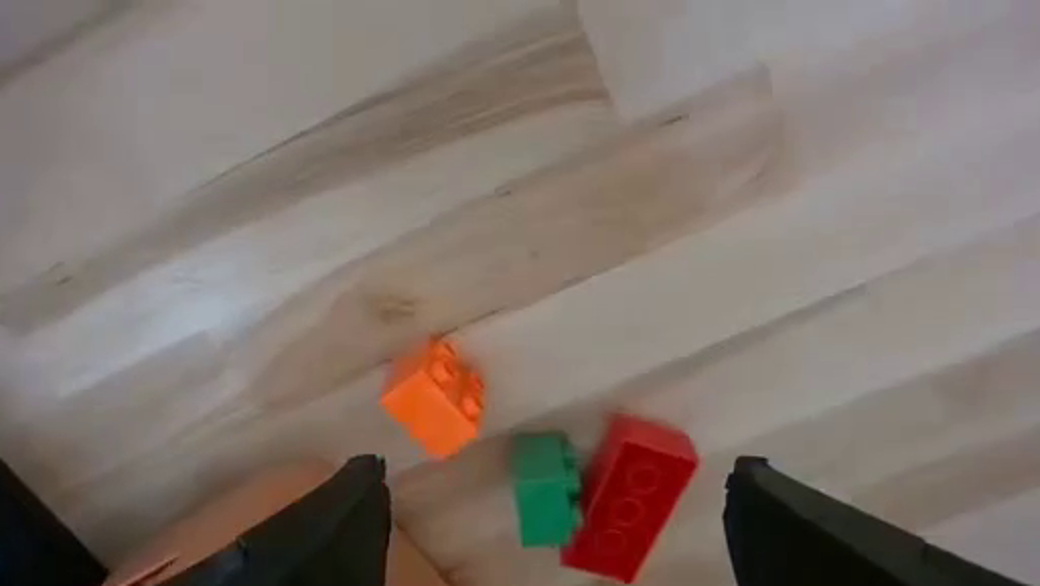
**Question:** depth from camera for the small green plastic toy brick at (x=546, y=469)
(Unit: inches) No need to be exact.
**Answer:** About 10 inches from the camera.

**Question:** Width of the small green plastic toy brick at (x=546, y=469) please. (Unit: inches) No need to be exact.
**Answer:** That'd be about 1 inch.

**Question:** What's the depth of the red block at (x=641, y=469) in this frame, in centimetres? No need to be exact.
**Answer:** 24 centimetres from the camera.

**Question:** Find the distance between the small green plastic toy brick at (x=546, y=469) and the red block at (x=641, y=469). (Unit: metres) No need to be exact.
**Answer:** It comes to 0.04 metres.

